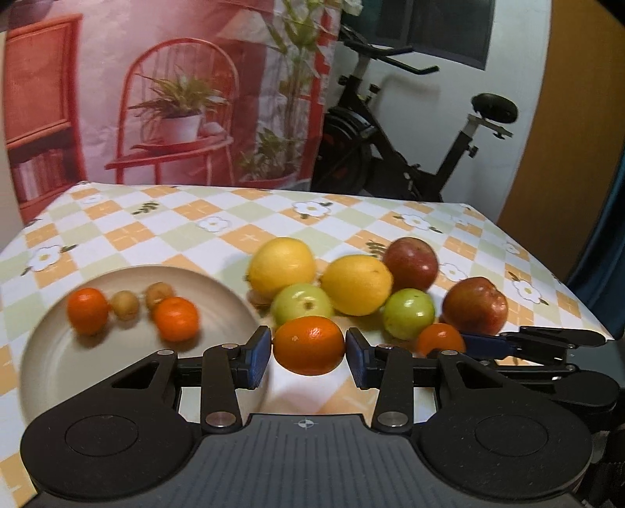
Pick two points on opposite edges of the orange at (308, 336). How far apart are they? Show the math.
True size ≈ 3.1 cm
Edges: (308, 315), (308, 375)
Size in the image = 375 - 315 = 60 px
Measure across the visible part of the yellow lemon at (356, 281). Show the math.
True size ≈ 5.4 cm
Edges: (341, 257), (375, 310)
Size in the image = √((375 - 341)² + (310 - 257)²) = 63 px
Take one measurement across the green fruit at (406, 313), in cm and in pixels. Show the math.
True size ≈ 4.8 cm
Edges: (387, 331), (428, 294)
Size in the image = √((428 - 387)² + (331 - 294)²) = 55 px
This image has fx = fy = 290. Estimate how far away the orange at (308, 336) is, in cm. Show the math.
Depth = focal length × true size / size in the image = 290 × 3.1 / 60 = 15.0 cm
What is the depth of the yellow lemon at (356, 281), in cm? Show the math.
Depth = focal length × true size / size in the image = 290 × 5.4 / 63 = 24.9 cm
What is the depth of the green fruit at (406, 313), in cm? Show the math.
Depth = focal length × true size / size in the image = 290 × 4.8 / 55 = 25.3 cm
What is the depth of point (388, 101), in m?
1.35
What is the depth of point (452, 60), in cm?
105.8
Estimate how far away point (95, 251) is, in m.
0.28
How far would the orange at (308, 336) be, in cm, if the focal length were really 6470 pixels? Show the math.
Depth = focal length × true size / size in the image = 6470 × 3.1 / 60 = 334.3 cm
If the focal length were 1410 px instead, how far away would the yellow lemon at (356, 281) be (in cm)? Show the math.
Depth = focal length × true size / size in the image = 1410 × 5.4 / 63 = 120.9 cm
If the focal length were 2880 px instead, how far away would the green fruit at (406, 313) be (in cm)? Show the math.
Depth = focal length × true size / size in the image = 2880 × 4.8 / 55 = 251.3 cm
